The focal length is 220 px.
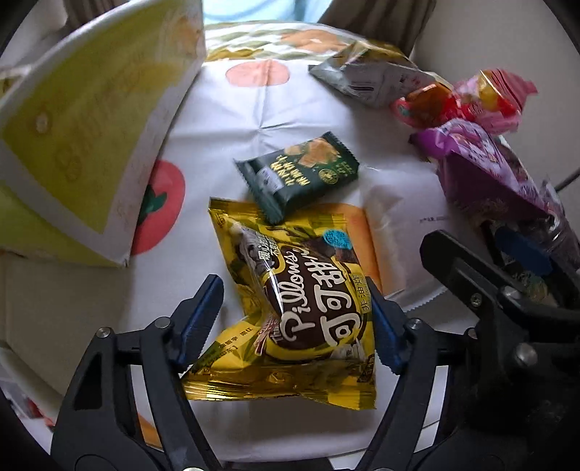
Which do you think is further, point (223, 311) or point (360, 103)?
point (360, 103)

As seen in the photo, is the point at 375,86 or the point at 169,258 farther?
the point at 375,86

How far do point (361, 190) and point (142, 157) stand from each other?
17.4cm

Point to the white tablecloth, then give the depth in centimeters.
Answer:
(253, 108), 21.1 centimeters

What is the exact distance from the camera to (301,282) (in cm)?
9.0

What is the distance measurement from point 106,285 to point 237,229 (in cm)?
12.3

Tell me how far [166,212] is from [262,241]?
0.325ft

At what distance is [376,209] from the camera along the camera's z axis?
15.0cm

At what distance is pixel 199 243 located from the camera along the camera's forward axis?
148 mm

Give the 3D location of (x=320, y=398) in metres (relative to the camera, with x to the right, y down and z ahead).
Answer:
(0.013, 0.073, 0.072)

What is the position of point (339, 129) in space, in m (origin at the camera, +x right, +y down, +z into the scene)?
(0.051, -0.097, 0.211)

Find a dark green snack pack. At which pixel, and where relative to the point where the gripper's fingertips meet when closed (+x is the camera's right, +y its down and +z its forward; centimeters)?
(300, 174), offset (0.8, -7.2, 2.9)

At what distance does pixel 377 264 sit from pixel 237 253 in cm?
9.5

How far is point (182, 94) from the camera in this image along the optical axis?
0.631ft

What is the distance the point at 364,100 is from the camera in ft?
0.694

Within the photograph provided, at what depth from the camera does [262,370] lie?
0.242ft

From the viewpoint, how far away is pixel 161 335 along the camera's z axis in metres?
0.064

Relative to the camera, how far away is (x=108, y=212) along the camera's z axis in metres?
0.102

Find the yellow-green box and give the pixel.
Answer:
(90,126)

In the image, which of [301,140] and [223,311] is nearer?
[223,311]
